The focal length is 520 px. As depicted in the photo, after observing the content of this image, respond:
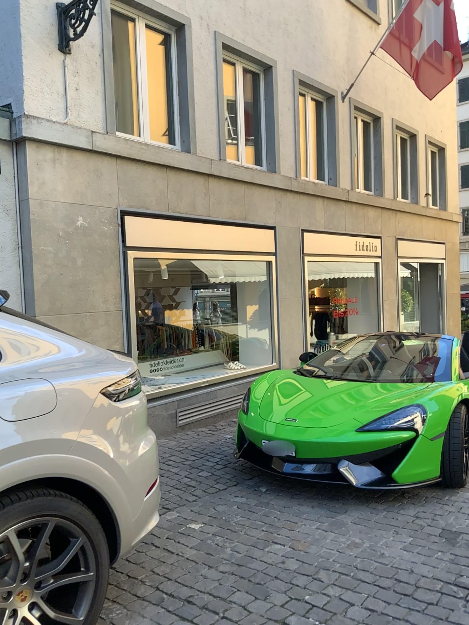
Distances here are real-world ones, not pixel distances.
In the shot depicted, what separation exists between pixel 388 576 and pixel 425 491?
1.31 m

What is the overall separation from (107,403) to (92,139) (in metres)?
3.20

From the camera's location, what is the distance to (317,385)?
4559mm

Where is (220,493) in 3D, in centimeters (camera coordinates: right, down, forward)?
(-10, 141, 392)

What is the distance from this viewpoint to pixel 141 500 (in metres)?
2.44

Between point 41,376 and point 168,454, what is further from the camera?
point 168,454

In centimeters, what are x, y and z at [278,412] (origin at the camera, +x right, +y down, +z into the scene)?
(36, 85, 414)

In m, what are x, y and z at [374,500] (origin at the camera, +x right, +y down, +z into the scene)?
(1.00, 1.38, 3.70)

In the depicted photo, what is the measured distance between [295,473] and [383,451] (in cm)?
82

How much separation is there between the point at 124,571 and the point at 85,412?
3.66 feet

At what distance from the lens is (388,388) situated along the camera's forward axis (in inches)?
167

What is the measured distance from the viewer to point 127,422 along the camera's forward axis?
93.0 inches

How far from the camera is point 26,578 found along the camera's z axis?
6.32ft

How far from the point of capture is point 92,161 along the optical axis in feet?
15.8

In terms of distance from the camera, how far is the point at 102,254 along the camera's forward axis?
495cm

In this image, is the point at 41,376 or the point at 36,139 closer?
the point at 41,376

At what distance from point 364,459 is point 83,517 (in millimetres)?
2380

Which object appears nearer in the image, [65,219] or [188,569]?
[188,569]

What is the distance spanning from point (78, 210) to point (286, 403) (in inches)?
100

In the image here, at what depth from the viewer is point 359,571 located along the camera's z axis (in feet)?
8.79

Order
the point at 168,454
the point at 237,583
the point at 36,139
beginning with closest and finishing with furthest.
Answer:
the point at 237,583 < the point at 36,139 < the point at 168,454

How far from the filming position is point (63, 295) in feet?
15.4

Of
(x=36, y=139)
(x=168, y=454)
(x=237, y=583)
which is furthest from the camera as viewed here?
(x=168, y=454)
